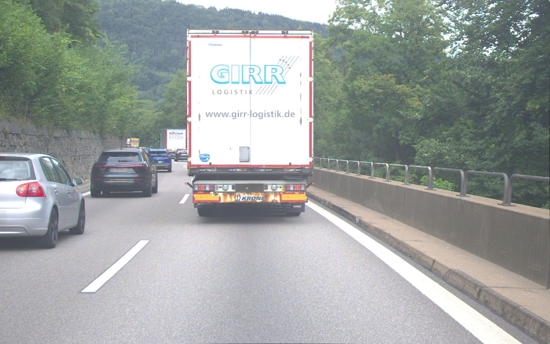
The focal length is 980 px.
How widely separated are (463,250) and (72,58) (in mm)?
24203

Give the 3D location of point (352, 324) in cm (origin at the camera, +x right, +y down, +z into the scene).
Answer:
(70, 137, 874)

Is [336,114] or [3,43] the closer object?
[3,43]

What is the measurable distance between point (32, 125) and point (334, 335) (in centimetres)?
2437

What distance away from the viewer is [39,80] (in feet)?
108

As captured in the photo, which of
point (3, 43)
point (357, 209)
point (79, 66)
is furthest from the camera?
point (79, 66)

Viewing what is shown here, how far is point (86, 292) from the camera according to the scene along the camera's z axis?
10.7m

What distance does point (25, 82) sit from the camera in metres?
30.3

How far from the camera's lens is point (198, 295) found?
1047 cm

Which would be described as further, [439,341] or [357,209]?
[357,209]

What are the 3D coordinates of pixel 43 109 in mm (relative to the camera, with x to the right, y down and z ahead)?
(-7888, -2019, 33790)

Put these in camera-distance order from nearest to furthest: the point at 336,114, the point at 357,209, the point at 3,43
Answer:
the point at 357,209 < the point at 3,43 < the point at 336,114

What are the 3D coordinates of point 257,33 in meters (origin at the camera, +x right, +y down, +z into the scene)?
(-0.31, -2.62, 19.11)

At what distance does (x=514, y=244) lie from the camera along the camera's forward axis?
452 inches

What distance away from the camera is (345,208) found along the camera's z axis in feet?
80.2

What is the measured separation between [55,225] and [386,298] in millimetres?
6177

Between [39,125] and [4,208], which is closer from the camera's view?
[4,208]

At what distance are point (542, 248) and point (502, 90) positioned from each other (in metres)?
24.7

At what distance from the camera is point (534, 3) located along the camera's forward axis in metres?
36.1

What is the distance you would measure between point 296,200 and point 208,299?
942 centimetres

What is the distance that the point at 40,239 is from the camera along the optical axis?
13711 mm

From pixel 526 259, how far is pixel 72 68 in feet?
87.5

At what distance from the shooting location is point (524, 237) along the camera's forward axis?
11076mm
